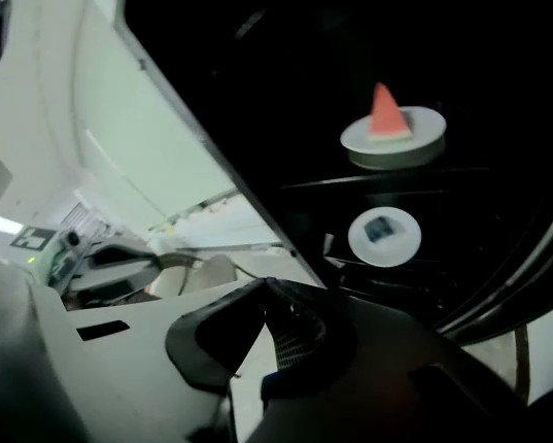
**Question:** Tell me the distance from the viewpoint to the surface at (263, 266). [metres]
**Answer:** Approximately 1.204 m.

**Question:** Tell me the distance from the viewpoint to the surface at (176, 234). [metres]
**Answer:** Approximately 1.573 m.

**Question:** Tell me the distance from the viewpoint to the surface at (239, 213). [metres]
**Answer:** Approximately 1.051 m.

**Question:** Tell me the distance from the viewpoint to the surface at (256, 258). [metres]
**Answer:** Approximately 1.262 m.

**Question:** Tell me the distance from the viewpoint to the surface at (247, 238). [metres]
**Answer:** Approximately 1.240 m.

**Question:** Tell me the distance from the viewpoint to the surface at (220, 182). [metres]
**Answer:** Approximately 1.007 m.

